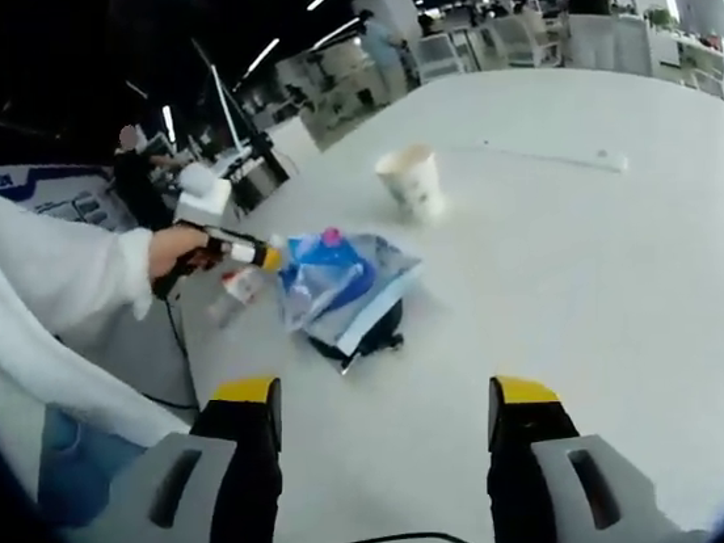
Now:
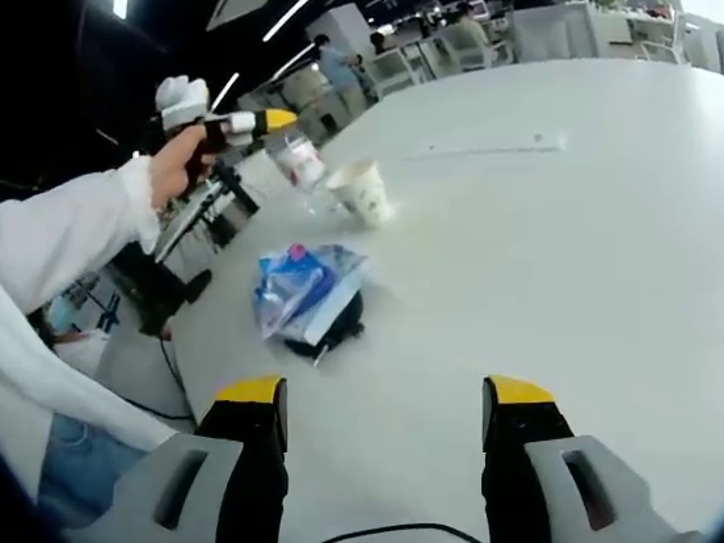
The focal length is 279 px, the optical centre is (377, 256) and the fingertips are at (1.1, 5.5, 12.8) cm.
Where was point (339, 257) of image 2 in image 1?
[380, 251]
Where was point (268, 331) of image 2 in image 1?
[292, 325]
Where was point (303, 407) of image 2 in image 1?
[323, 414]
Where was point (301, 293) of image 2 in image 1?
[334, 289]
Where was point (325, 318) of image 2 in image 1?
[363, 325]
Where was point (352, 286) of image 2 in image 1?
[396, 293]
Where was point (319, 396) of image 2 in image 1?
[345, 405]
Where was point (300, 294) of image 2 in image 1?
[334, 290]
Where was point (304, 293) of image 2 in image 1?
[338, 289]
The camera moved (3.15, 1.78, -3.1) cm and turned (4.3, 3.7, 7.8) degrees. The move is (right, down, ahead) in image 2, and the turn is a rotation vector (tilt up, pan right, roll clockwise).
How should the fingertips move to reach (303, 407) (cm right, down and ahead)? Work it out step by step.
Match in image 1: (323, 414)
Lens distortion: significant, but it mostly cancels in the depth
With the camera's turn undone = (323, 414) rotated by (-4.3, -3.7, -7.8) degrees = (326, 453)
Disparity in y = 453 - 407 = 46 px
Pixels from centre = 453 - 256 = 197 px
Depth = (focal length * move down - pixels from centre * move ahead) / disparity = (279 * 1.78 - 197 * (-3.1)) / 46 = (496.62 - (-610.7)) / 46 = 1107.32 / 46 = 24.1 cm
Right of the camera ~ -7.4 cm
Down from the camera ~ 15.1 cm
From the fingertips = (right, down, depth) - fingertips = (-7.4, 15.1, 24.1) - (1.1, 5.5, 12.8) = (-8.5, 9.6, 11.3) cm
Would the fingertips close on that exact spot? no
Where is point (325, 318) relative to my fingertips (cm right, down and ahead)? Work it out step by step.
Match in image 1: (363, 325)
Lens distortion: small
With the camera's turn undone = (363, 325) rotated by (-4.3, -3.7, -7.8) degrees = (356, 351)
Disparity in y = 351 - 318 = 33 px
Pixels from centre = 351 - 256 = 95 px
Depth = (focal length * move down - pixels from centre * move ahead) / disparity = (279 * 1.78 - 95 * (-3.1)) / 33 = (496.62 - (-294.5)) / 33 = 791.12 / 33 = 24.0 cm
Right of the camera ~ -4.6 cm
Down from the camera ~ 5.5 cm
From the fingertips = (right, down, depth) - fingertips = (-4.6, 5.5, 24.0) - (1.1, 5.5, 12.8) = (-5.7, 0.0, 11.2) cm
Would the fingertips close on that exact spot? no
